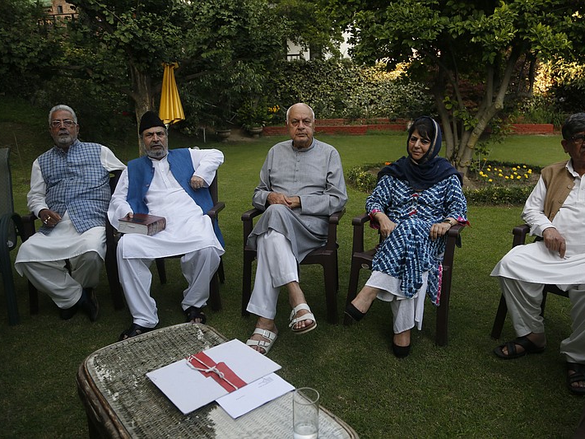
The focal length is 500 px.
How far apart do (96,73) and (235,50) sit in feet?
7.16

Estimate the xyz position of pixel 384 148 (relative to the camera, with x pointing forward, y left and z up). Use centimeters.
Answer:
(1109, -206, 158)

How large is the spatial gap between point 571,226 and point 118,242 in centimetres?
289

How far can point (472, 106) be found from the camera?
12026 millimetres

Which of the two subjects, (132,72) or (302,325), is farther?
(132,72)

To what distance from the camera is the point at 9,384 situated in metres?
2.82

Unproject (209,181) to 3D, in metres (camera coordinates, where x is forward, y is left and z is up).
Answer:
(3.78, 0.62, 0.28)

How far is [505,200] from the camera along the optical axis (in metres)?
6.34

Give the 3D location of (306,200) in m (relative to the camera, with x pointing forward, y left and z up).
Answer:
(3.45, -0.10, 0.13)

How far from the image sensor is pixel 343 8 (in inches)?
253

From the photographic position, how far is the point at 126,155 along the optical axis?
1054 cm

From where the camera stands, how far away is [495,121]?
7.24m

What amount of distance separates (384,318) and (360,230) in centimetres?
72

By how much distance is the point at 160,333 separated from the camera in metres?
2.36

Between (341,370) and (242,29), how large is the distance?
6273 mm

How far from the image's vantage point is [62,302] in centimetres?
354

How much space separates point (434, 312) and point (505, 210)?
10.0 feet

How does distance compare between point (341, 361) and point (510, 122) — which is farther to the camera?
point (510, 122)

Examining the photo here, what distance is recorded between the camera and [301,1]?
1441cm

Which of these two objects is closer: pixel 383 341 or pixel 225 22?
pixel 383 341

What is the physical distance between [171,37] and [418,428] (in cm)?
684

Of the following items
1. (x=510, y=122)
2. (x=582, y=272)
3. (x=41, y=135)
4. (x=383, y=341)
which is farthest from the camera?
(x=41, y=135)

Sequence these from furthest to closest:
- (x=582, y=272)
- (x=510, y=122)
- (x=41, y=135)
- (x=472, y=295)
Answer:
1. (x=41, y=135)
2. (x=510, y=122)
3. (x=472, y=295)
4. (x=582, y=272)
